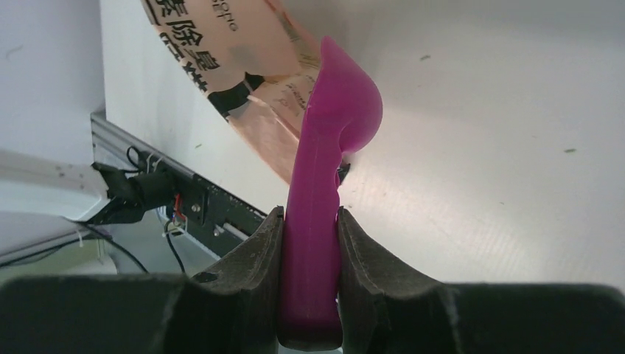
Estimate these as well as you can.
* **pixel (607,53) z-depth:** 22.2 cm.
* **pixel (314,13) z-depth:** 34.2 cm.
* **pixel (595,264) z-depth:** 25.1 cm.
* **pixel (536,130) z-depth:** 25.4 cm.
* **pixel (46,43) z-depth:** 59.6 cm.
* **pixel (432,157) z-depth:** 30.6 cm.
